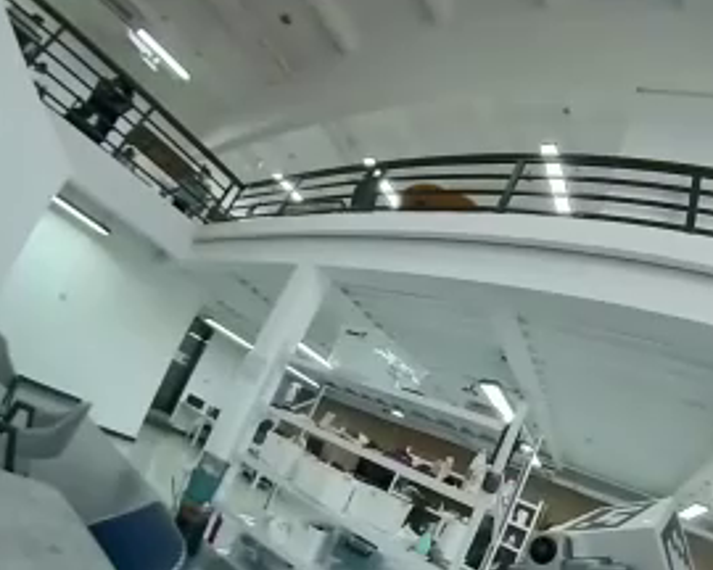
Would you say pixel (x=635, y=162) or pixel (x=513, y=370) is farther from the camera?
pixel (x=513, y=370)
distance from camera to pixel (x=455, y=236)? Report lengths in meters.
2.82m
Distance of pixel (x=207, y=513) from the lens? Report lengths in meters.
2.35m
Find the distance between pixel (x=365, y=154) and the camera. Report lengths in meters.
7.73m
Need depth of pixel (x=666, y=412) from the camera. Report lengths in meters.
3.00m
How far off is pixel (x=666, y=412) from pixel (x=365, y=154)? Report lengths in meters.
6.48m
What distance is pixel (x=323, y=59) from the camera at? Report lengths in meters.
6.41m
